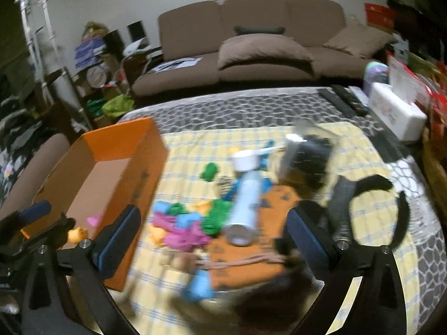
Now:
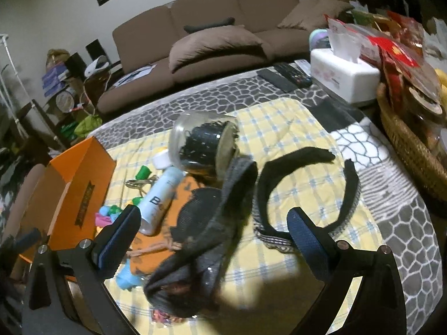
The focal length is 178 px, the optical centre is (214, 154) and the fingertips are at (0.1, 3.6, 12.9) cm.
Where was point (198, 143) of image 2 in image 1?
[309, 155]
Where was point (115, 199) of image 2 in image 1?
[173, 195]
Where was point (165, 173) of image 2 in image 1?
[251, 177]
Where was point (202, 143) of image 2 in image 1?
[314, 156]
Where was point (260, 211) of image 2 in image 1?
[347, 226]
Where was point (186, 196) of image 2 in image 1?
[285, 207]
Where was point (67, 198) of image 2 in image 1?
[119, 185]
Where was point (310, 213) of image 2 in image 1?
[374, 232]
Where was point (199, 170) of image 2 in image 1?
[298, 180]
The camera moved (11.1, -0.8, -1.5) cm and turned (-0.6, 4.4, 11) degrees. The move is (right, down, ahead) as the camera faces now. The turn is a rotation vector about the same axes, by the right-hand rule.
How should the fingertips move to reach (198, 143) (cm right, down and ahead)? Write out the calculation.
Match in image 1: (309, 155)
Lens distortion: too large to triangulate
Depth by eye ≈ 19.6 cm
Right of the camera = (x - centre x) · depth / focal length = (198 - 214) · 19.6 / 178 = -1.8 cm
Down from the camera = (y - centre y) · depth / focal length = (143 - 154) · 19.6 / 178 = -1.2 cm
From the fingertips = (right, down, depth) - fingertips = (-1.8, -1.2, 19.6) - (0.1, 3.6, 12.9) = (-1.9, -4.8, 6.7) cm
If I closed now, would that point be between the fingertips? no
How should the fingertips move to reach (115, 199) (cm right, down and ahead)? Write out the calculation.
Match in image 1: (173, 195)
Lens distortion: too large to triangulate
Depth by eye ≈ 29.8 cm
Right of the camera ≈ -18.9 cm
Down from the camera ≈ 8.7 cm
From the fingertips = (right, down, depth) - fingertips = (-18.9, 8.7, 29.8) - (0.1, 3.6, 12.9) = (-19.0, 5.1, 16.9) cm
If I closed now, would that point be between the fingertips? no
